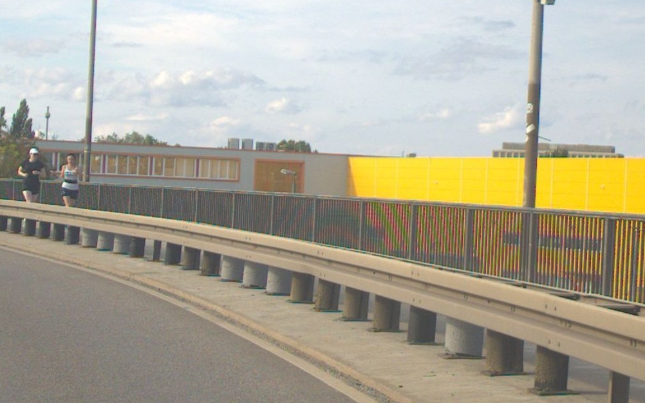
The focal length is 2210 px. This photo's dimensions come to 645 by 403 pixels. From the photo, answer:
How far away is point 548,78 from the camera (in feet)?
81.9

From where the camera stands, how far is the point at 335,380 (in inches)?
609

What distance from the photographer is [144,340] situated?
61.7 feet

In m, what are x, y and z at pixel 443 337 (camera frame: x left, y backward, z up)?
(-0.95, -17.28, -1.06)

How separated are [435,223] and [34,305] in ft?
24.1

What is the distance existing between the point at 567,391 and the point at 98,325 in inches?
304

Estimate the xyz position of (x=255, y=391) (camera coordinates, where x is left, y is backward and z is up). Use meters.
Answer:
(0.45, -14.72, -1.26)

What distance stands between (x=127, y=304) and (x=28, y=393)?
8.80m

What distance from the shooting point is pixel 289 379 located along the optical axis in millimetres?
15371

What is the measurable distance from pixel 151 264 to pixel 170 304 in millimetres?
6975

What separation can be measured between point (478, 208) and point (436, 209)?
1.86m

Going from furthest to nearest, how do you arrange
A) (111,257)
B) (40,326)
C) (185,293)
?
(111,257) → (185,293) → (40,326)

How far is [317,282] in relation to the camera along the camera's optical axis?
22.6 metres

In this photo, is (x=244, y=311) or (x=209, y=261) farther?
(x=209, y=261)

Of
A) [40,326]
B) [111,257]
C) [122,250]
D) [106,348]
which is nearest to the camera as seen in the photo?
[106,348]

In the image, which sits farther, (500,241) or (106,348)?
(500,241)

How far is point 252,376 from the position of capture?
15.8 m

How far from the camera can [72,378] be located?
609 inches

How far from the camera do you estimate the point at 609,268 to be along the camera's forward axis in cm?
2199

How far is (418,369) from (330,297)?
7.16 m

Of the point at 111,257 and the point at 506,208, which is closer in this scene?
the point at 506,208

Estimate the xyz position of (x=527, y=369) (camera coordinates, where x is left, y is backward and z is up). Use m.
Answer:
(-1.36, -14.70, -1.11)

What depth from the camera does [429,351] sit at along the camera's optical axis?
1679 cm
